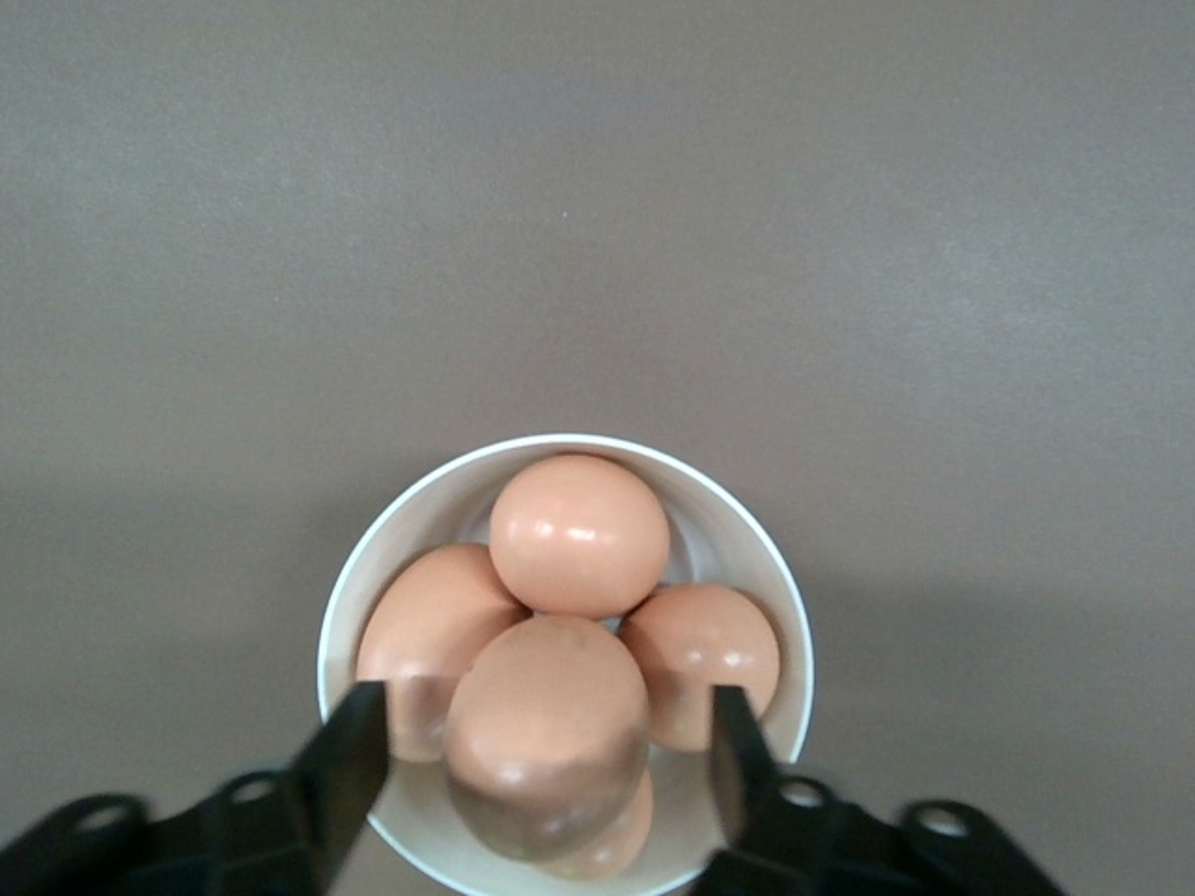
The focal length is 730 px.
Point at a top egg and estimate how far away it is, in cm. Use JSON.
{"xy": [579, 527], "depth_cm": 16.3}
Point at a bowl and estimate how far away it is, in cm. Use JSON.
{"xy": [719, 542], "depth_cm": 18.6}
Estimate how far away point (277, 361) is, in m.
0.211
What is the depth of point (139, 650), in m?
0.215
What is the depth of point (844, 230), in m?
0.212
